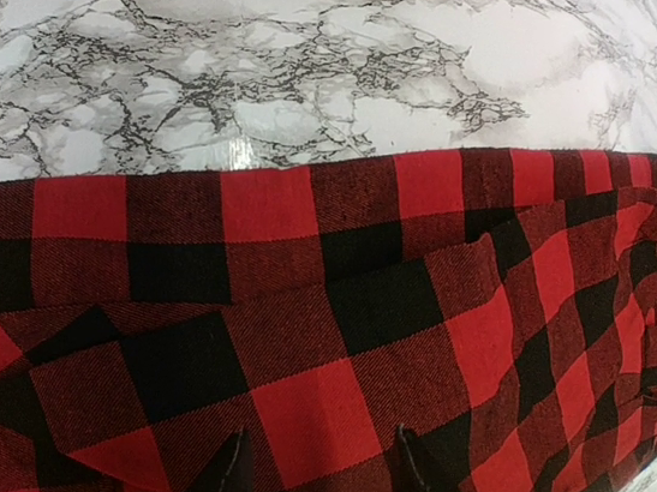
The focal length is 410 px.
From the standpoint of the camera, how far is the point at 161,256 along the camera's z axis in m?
0.141

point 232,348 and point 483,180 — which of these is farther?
point 483,180

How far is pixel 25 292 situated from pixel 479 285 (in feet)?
0.578

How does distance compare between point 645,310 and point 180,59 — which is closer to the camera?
point 180,59

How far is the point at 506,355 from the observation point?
16.5 centimetres

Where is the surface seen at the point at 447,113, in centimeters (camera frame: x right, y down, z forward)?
(6.6, -7.3, 21.0)

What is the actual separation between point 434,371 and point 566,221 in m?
0.130

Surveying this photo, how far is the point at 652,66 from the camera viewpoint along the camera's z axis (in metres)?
0.331

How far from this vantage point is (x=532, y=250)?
190 millimetres

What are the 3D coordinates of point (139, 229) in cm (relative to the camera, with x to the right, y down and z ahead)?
(-7.0, -0.6, 14.0)

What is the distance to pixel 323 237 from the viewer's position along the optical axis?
16.1 centimetres

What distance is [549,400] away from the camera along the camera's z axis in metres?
0.188

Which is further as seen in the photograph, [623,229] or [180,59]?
[623,229]

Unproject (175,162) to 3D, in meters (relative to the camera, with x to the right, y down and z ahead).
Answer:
(-0.065, -0.035, 0.162)

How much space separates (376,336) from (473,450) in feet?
0.239

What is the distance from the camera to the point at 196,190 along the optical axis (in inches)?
5.88

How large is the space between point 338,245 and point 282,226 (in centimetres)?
2.3

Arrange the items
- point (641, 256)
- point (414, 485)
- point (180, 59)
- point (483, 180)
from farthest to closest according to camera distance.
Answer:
point (641, 256) > point (483, 180) > point (180, 59) > point (414, 485)

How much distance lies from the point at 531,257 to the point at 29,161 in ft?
0.793

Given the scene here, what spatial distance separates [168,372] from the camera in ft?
0.415

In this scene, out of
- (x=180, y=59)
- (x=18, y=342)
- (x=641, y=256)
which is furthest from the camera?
(x=641, y=256)

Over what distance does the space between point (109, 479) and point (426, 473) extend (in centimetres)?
11.7

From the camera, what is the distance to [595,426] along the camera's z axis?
8.22 inches
